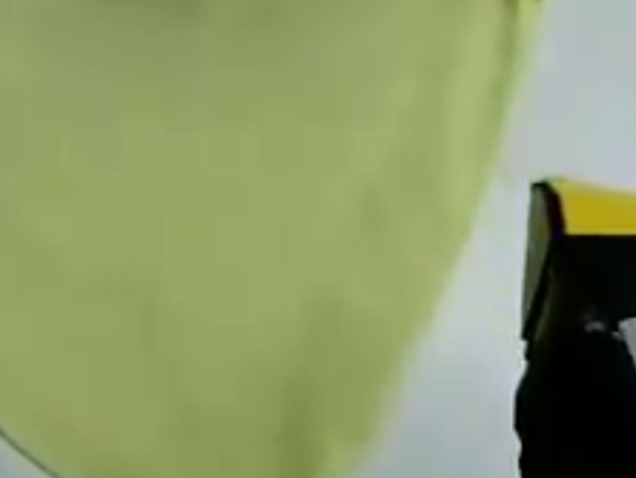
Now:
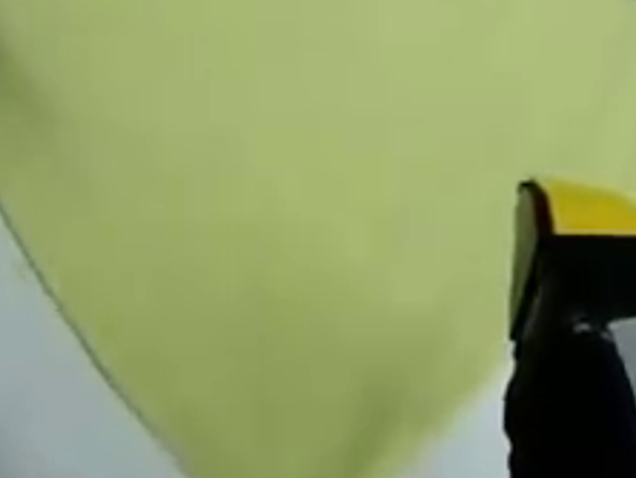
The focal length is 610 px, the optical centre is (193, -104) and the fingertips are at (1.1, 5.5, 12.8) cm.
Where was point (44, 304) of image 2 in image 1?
out of view
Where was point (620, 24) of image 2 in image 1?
[430, 4]
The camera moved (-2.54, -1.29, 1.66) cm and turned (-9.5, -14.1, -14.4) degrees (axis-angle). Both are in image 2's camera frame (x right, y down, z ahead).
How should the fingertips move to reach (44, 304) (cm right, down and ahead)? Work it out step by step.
In image 1: out of view, so can't triangulate
Depth ≈ 15.5 cm
Right of the camera ≈ -4.7 cm
Down from the camera ≈ 12.8 cm
Offset = (right, down, depth) − fingertips = (-4.7, 12.8, 15.5) − (1.1, 5.5, 12.8) = (-5.8, 7.3, 2.7) cm
Between the fingers? no
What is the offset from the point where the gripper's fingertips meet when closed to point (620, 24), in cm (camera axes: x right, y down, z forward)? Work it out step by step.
In image 1: (430, 4)
Lens distortion: too large to triangulate
Depth ≈ 19.4 cm
Right of the camera ≈ 16.8 cm
Down from the camera ≈ 5.1 cm
Offset = (right, down, depth) − fingertips = (16.8, 5.1, 19.4) − (1.1, 5.5, 12.8) = (15.7, -0.4, 6.6) cm
Between the fingers? no
